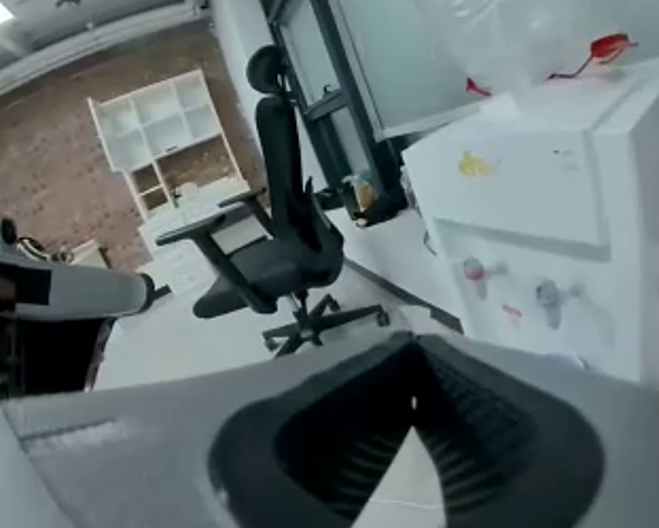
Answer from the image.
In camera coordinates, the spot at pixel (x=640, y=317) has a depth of 202mm.
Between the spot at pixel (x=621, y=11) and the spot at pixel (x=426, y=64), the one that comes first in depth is the spot at pixel (x=621, y=11).
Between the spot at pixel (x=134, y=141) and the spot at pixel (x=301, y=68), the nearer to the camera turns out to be the spot at pixel (x=301, y=68).
